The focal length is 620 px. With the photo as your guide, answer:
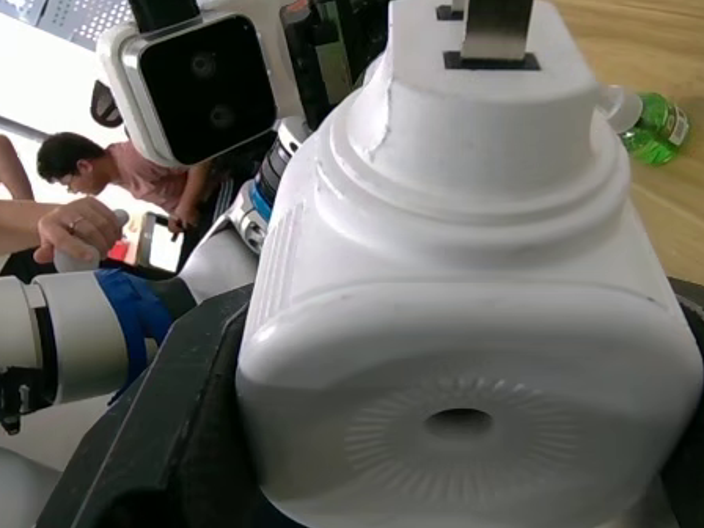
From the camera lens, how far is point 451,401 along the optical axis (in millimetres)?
71

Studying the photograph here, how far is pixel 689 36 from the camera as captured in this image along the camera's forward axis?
45.6 cm

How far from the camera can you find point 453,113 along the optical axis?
0.198 ft

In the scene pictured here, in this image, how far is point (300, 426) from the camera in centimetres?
7.5

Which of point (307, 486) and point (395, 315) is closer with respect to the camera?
point (395, 315)

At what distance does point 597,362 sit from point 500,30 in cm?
3.8

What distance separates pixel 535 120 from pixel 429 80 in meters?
0.012

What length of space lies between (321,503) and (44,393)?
0.254 meters

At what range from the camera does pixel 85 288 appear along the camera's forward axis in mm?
316

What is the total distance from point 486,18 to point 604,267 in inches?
1.20

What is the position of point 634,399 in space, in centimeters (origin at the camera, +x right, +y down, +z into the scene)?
(3.2, 1.6, 6.8)

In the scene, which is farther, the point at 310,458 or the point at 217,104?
the point at 217,104

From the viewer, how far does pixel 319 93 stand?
21.1cm

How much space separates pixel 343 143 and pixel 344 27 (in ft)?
0.470

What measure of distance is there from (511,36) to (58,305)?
287 mm

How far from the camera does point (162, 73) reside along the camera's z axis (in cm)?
19.3

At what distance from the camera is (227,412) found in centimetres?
7.2

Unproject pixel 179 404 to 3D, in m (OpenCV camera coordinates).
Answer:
(-0.018, 0.015, 0.067)

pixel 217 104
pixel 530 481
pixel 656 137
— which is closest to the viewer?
pixel 530 481

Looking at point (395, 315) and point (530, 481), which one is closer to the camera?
point (395, 315)

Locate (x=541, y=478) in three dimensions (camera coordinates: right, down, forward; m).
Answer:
(0.026, 0.029, 0.082)

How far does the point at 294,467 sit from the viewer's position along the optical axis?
8.0cm

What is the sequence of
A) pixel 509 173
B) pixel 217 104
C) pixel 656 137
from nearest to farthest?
pixel 509 173
pixel 217 104
pixel 656 137
